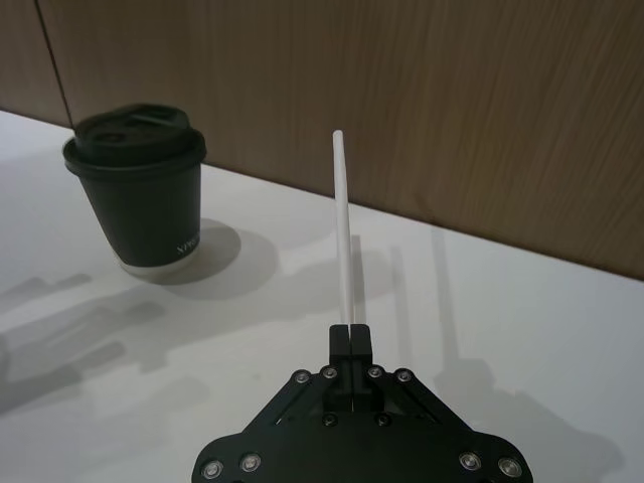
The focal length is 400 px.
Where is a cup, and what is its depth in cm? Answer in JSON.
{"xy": [135, 156], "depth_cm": 23.7}
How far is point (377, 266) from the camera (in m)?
0.331
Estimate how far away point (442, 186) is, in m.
0.370
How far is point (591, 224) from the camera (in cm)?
33.3
